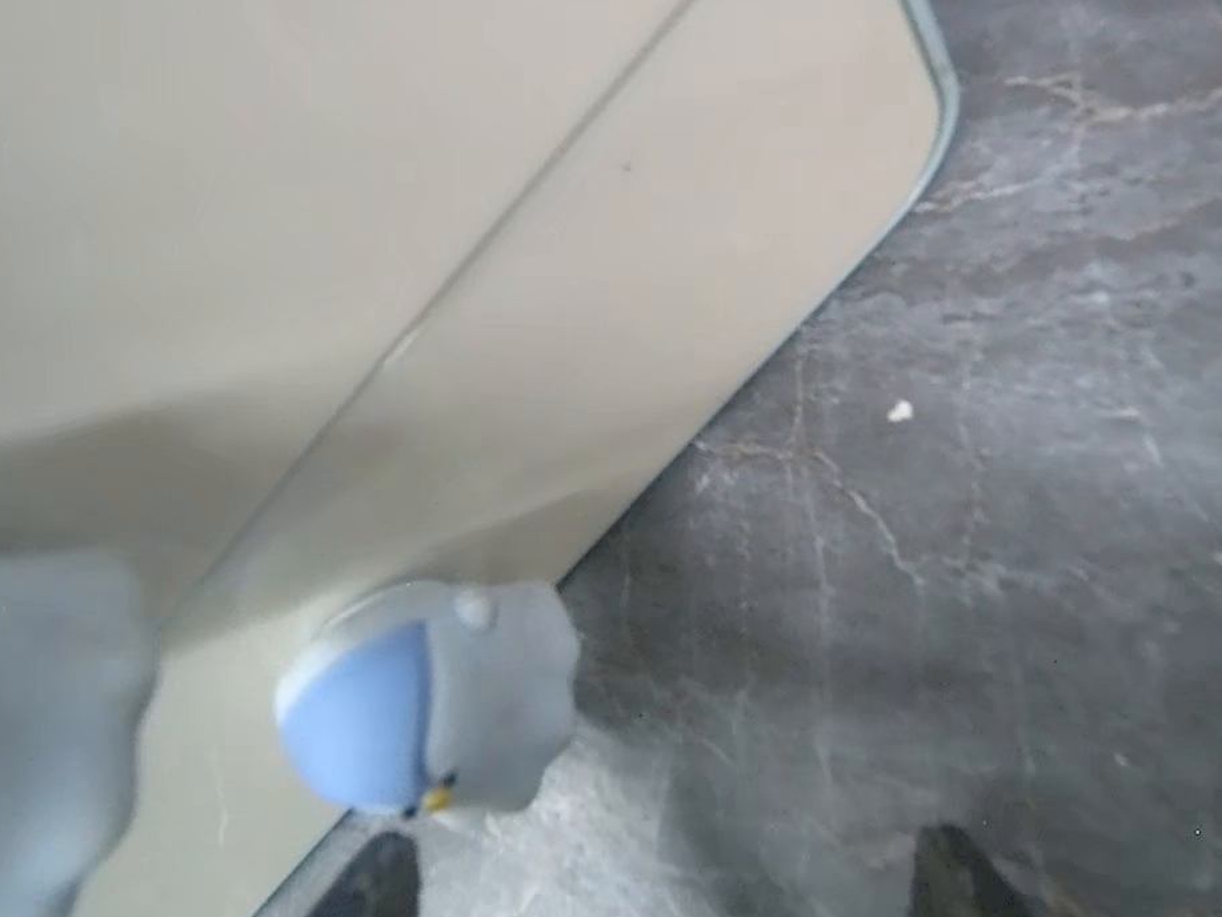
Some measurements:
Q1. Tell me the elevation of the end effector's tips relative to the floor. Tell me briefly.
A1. To bring its tips level with the floor, the hand must descend 17 mm.

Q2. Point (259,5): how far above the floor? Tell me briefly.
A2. Relative to the floor, the height of point (259,5) is 83 mm.

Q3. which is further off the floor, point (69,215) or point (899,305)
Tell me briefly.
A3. Of point (69,215) and point (899,305), point (69,215) is higher.

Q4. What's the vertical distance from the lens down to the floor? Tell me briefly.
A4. The camera is 111 mm above the floor.

